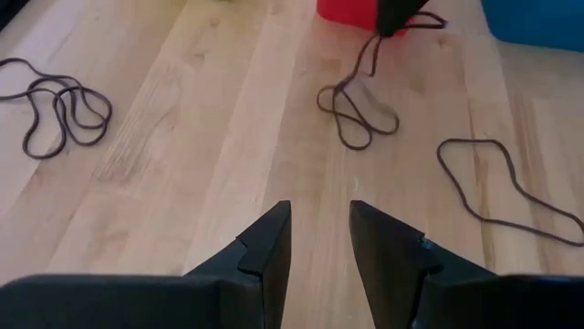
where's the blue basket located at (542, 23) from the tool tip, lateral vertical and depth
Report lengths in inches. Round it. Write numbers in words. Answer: Eleven inches to the right, four inches up and eleven inches forward
